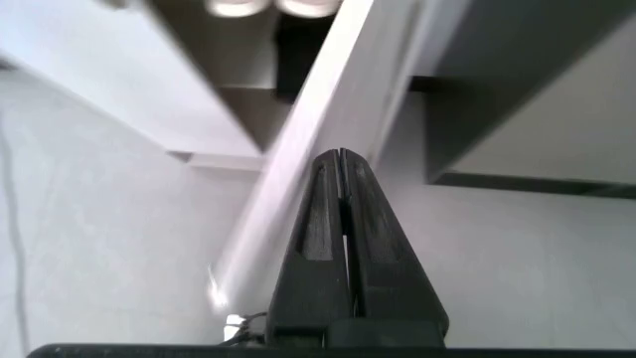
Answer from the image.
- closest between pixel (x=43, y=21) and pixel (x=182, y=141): pixel (x=43, y=21)
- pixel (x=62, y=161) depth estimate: 106.2 centimeters
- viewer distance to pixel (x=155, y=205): 101.4 centimeters
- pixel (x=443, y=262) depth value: 92.8 centimeters
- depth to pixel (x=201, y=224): 99.7 centimeters
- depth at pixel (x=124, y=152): 104.8 centimeters
